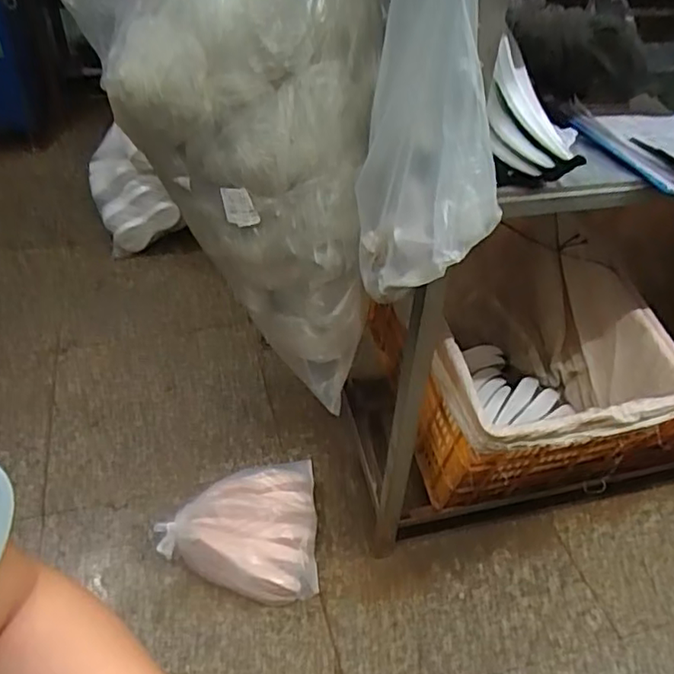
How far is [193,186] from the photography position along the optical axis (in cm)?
99.0

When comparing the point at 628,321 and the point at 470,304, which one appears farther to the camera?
the point at 470,304

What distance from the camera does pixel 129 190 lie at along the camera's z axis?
2268 millimetres

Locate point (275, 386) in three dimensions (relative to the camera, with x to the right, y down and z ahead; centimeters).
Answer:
(-19.0, 15.2, 187.5)

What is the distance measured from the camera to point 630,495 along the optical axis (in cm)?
164.7

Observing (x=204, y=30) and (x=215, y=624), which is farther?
(x=215, y=624)

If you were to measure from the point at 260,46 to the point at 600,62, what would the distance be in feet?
2.184

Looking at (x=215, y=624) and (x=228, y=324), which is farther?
(x=228, y=324)

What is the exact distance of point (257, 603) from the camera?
138.5 cm

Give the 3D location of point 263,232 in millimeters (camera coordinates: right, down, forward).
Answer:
(-121, -171, 997)

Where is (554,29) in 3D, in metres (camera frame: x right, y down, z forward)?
(0.419, -0.594, 1.177)

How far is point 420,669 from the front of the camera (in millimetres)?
1291

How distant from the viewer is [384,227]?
0.900 meters

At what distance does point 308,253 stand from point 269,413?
956mm

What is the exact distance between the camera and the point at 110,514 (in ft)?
5.031

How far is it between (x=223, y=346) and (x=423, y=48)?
1412mm

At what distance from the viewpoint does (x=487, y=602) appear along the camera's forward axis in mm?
1416

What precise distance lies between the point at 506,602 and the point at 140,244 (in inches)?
70.86

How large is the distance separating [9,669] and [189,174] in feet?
2.706

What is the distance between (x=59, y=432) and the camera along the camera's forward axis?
1.747m

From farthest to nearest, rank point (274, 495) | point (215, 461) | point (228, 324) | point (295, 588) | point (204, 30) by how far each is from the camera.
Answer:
1. point (228, 324)
2. point (215, 461)
3. point (274, 495)
4. point (295, 588)
5. point (204, 30)

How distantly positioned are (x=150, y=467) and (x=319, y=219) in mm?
990

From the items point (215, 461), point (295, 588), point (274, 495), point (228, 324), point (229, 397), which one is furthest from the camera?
point (228, 324)
